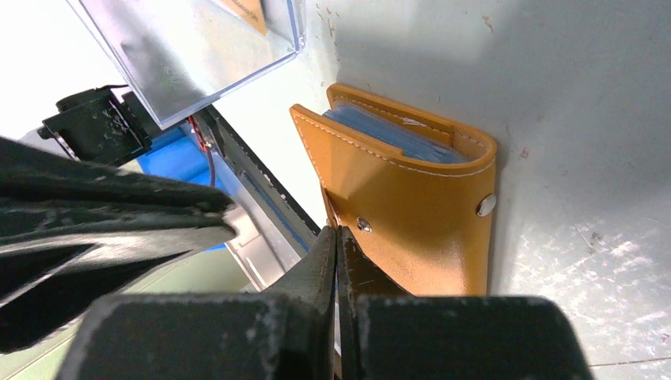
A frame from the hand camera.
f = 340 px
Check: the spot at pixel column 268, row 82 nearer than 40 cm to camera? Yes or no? yes
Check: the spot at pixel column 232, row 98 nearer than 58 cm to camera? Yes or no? yes
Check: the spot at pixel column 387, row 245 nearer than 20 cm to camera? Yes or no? yes
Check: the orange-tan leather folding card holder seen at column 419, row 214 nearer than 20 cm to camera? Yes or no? yes
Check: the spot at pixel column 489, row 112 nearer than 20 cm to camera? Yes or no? yes
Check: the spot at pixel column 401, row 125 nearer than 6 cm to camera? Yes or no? no
